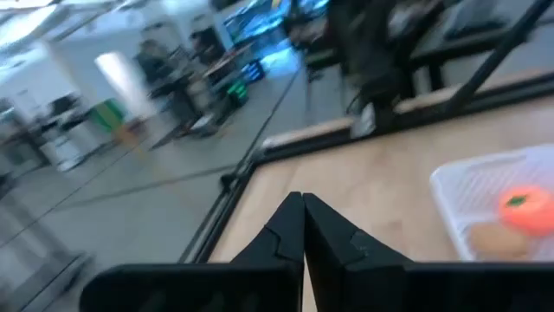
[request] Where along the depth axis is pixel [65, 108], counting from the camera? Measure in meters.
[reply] About 5.149 m from the camera.
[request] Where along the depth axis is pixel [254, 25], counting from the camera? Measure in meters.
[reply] About 4.859 m from the camera.
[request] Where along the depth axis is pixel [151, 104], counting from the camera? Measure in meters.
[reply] About 5.423 m from the camera.
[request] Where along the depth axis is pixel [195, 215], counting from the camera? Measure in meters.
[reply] About 2.507 m from the camera.
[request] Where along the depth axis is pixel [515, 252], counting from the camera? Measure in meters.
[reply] About 0.303 m from the camera.
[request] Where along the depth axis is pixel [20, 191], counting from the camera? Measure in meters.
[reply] About 5.072 m from the camera.
